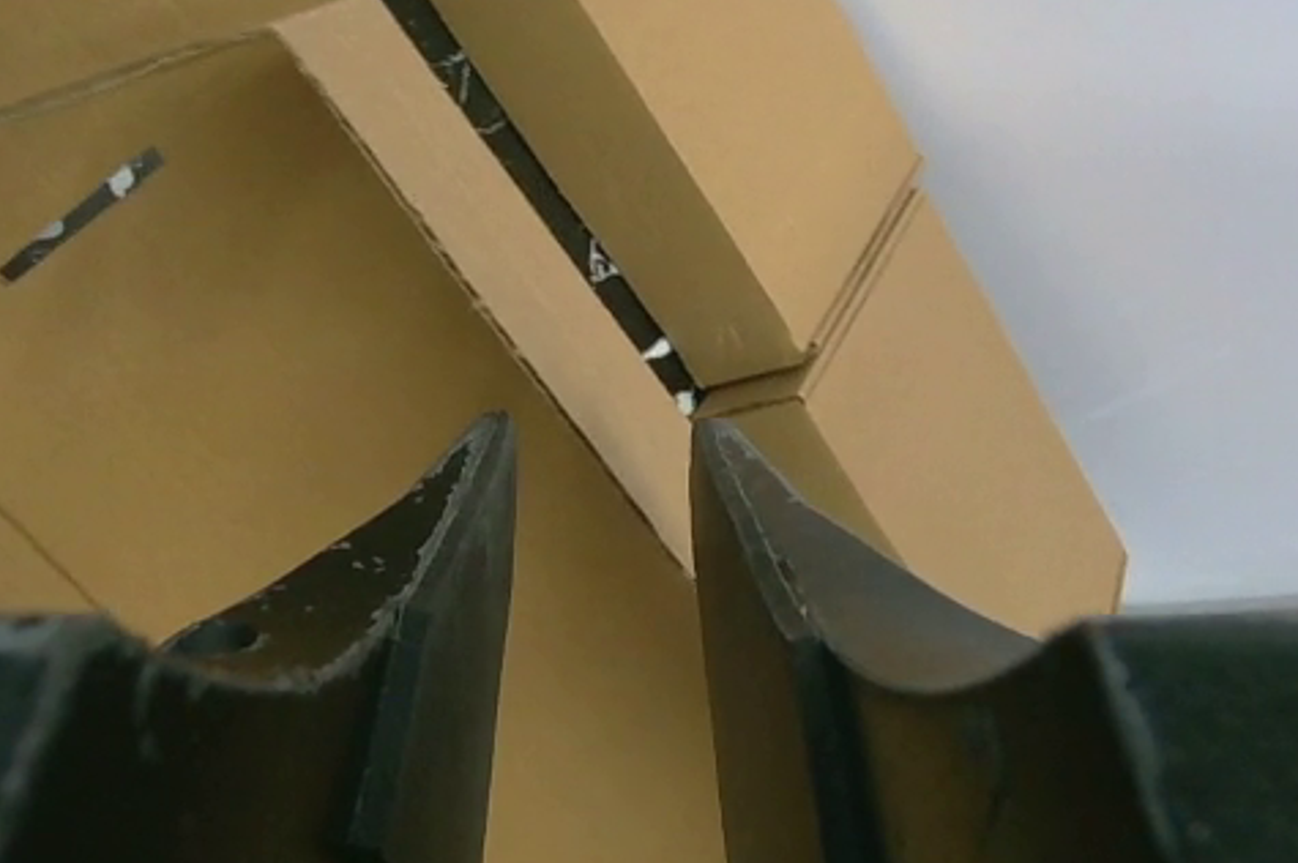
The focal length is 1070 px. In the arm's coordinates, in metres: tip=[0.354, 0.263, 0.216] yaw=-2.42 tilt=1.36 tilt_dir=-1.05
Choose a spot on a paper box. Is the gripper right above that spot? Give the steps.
Paper box: pixel (184, 274)
Where the gripper would land: (113, 590)
Gap right in the image ≈ -0.025 m (measured in the arm's xy plane; from this camera angle, the point appears right of the landing spot)
Gap up in the image ≈ 0.052 m
Image right, in the arm's axes = (cos(yaw), sin(yaw)) = (cos(-2.42), sin(-2.42)) = (-0.751, -0.661)
Image up, in the arm's axes = (-sin(yaw), cos(yaw)) = (0.661, -0.751)
Move = gap right × image right + gap up × image up = -0.025 × (-0.751, -0.661) + 0.052 × (0.661, -0.751) = (0.053, -0.023) m
Target = tip + move = (0.354, 0.263) + (0.053, -0.023) = (0.407, 0.240) m
Distance to move = √(0.053² + (-0.023)²) = 0.058 m
Lined up (within 0.02 m)? 0.058 ≥ 0.02, so no
